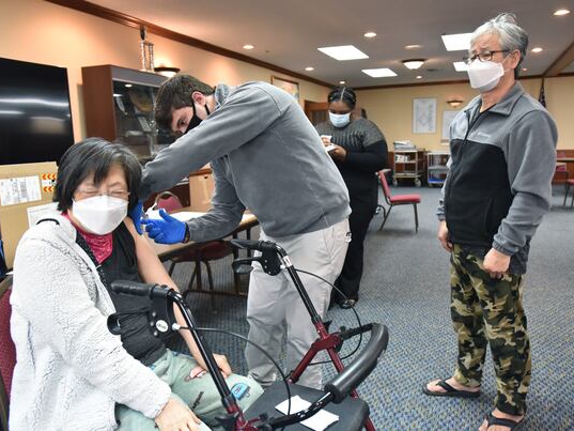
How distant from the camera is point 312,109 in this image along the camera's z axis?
10007 millimetres

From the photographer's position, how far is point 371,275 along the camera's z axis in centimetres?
397

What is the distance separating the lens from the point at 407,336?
2716 millimetres

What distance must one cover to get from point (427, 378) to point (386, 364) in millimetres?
233

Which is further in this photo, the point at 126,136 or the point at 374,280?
the point at 126,136

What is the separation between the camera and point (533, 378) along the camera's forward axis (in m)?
2.21

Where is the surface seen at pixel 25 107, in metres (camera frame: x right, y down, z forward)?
(-2.32, -0.96, 3.99)

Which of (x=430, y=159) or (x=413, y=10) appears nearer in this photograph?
(x=413, y=10)

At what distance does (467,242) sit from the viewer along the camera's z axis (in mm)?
1694

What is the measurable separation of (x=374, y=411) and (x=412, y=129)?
1098 cm

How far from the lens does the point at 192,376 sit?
4.11 ft

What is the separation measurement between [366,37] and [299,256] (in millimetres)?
5659

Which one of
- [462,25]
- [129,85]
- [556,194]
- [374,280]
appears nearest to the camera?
[374,280]

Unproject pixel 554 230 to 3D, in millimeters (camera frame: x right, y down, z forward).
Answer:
(3308, 185, 5574)

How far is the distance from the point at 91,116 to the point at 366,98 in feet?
30.0

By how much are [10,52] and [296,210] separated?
367cm

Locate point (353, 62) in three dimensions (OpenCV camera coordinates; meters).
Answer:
(1.24, -2.86, 8.43)

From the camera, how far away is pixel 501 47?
156 cm

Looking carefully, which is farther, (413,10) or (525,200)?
(413,10)

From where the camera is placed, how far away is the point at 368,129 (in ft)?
9.99

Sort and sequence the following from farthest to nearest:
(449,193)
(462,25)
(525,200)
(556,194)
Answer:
(556,194), (462,25), (449,193), (525,200)

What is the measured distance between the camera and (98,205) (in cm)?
113

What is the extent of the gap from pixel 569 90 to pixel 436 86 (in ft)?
9.74
